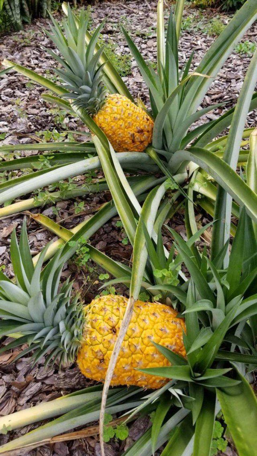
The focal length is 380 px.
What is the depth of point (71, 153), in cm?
89.5
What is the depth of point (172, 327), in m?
0.602
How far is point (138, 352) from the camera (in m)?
0.588
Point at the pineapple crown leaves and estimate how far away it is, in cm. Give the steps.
Position in the image: (79, 61)
Opposite edges: (68, 6), (91, 113)
Apparent span = sqrt((91 - 68)^2 + (113 - 6)^2) = 109 px
Physical span: about 23.0 cm
Distance from the camera = focal length * physical span / apparent span = 380 * 23.0 / 109 = 80.2 cm
